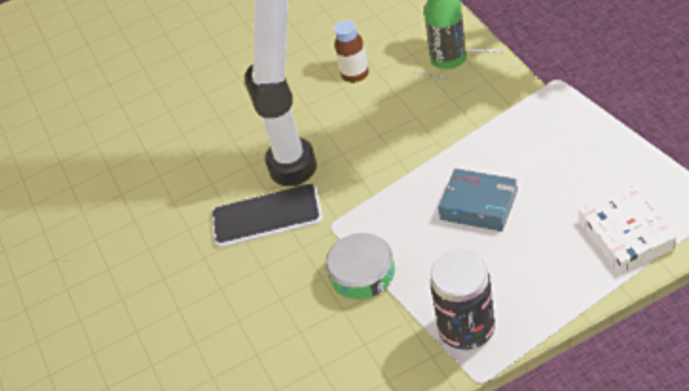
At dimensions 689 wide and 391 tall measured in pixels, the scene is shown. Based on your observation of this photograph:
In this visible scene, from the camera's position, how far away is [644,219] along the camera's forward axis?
4.058 ft

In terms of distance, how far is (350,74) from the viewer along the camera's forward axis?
1.515 metres

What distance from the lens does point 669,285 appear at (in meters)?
1.210

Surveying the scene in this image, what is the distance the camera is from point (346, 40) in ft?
4.837

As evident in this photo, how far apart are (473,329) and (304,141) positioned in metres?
0.401

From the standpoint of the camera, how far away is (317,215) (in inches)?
53.44

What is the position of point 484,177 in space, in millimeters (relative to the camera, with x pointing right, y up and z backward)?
(182, 23, -1320)

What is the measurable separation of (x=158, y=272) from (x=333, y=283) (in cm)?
25.0

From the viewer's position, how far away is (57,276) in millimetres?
1378

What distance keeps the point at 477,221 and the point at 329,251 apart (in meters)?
0.192

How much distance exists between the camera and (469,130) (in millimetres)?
1423

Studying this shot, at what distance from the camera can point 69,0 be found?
5.871 feet

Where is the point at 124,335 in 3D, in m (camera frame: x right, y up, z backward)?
(-0.280, -0.178, -1.293)

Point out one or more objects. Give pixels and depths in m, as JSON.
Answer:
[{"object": "box", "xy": [627, 228], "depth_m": 1.232}, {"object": "bottle", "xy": [350, 54], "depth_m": 1.484}]
